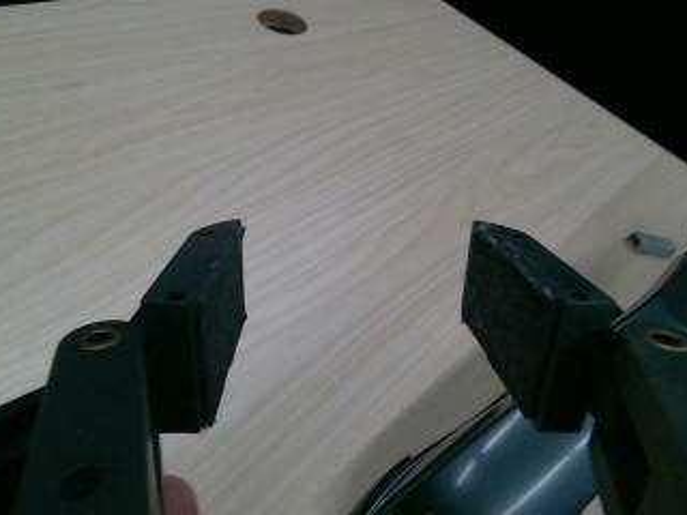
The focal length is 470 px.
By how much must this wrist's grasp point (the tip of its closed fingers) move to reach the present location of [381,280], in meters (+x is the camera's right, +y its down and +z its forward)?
(0.017, 0.006, 0.171)

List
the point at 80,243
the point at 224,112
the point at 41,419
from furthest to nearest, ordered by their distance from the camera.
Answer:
1. the point at 224,112
2. the point at 80,243
3. the point at 41,419

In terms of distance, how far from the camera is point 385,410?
23.4 centimetres

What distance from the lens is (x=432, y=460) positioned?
0.18 metres

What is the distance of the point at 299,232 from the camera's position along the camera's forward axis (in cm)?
29.1

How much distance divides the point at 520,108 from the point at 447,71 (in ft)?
0.27

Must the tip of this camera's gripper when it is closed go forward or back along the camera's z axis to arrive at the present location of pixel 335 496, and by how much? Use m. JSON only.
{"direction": "forward", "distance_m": 0.089}

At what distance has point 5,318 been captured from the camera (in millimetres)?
210

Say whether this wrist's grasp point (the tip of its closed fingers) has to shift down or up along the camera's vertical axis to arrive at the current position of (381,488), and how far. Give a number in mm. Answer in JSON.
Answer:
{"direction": "down", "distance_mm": 93}

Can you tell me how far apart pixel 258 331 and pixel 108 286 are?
80mm

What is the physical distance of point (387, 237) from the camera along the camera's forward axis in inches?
12.15

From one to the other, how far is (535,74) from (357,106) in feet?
0.83

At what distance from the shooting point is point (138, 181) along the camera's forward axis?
0.924ft

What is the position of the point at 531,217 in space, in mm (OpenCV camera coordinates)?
(144, -31, 362)

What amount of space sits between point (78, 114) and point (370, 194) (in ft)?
0.67

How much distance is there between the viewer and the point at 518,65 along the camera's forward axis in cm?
52.9

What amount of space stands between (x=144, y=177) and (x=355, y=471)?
0.21 metres

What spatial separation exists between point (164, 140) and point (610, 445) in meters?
0.31

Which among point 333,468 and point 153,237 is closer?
point 333,468

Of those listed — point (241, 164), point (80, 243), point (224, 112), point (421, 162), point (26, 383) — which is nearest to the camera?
point (26, 383)

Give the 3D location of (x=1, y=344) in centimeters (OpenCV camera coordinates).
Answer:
(-15.5, 3.9, 20.3)

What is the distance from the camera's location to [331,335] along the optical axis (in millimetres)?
252

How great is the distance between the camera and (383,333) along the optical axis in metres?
0.26

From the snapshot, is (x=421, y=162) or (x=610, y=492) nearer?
(x=610, y=492)

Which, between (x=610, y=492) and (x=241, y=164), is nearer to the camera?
(x=610, y=492)

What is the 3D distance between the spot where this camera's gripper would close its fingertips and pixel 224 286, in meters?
0.04

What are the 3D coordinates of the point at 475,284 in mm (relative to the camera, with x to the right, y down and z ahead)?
(31, 6, 113)
